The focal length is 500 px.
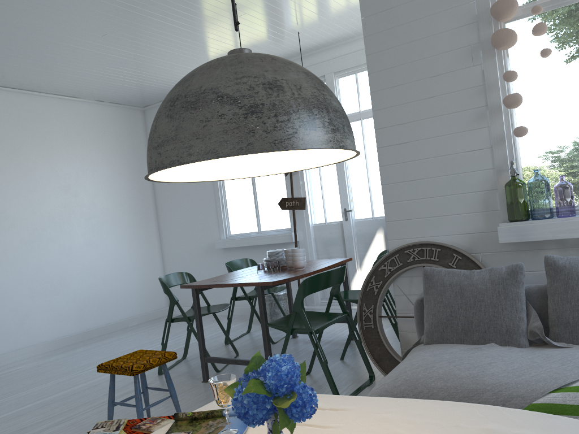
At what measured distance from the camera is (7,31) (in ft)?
16.7

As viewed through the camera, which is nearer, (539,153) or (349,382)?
(539,153)

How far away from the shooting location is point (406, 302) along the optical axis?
3970 mm

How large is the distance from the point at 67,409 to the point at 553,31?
4.82 metres

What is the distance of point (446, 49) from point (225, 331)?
3.63 m

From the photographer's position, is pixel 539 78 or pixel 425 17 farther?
pixel 425 17

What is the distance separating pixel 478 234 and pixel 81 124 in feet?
21.0

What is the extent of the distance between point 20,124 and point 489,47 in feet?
20.4

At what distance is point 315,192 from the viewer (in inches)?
281

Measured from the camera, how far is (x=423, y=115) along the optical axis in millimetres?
3776

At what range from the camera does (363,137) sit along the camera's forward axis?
664 cm

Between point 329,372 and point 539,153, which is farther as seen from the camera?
point 329,372

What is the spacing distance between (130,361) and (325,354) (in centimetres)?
222

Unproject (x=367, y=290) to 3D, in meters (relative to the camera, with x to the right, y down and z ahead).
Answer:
(0.63, 0.52, 4.04)

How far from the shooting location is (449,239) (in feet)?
12.3

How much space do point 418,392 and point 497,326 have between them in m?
0.74

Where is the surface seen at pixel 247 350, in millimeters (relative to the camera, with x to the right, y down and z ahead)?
(-479, 1412, 5706)

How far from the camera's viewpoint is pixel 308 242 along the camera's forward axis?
7182 mm

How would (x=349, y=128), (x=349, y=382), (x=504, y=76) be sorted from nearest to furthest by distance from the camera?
(x=349, y=128)
(x=504, y=76)
(x=349, y=382)

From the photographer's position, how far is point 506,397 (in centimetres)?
233

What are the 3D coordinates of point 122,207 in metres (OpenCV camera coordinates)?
(-2.75, -0.31, 8.28)

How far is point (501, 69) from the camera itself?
11.4 ft

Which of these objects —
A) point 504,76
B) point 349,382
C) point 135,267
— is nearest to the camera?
point 504,76
